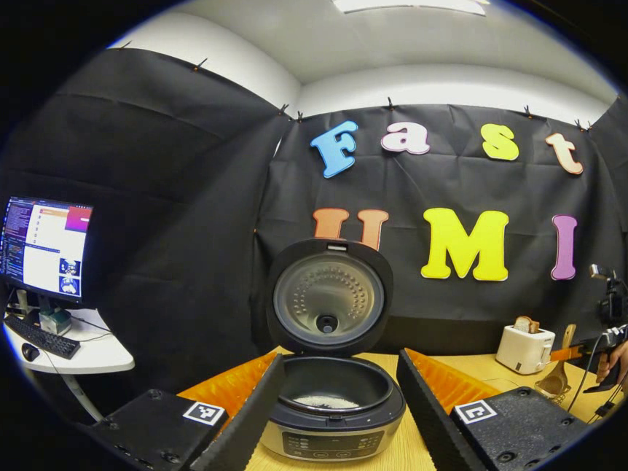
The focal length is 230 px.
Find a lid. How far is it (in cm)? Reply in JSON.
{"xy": [328, 286], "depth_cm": 41.5}
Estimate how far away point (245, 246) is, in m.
1.023
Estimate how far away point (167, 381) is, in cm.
64.8
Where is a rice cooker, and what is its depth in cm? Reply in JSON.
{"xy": [338, 410], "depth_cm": 23.1}
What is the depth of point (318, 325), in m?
0.433
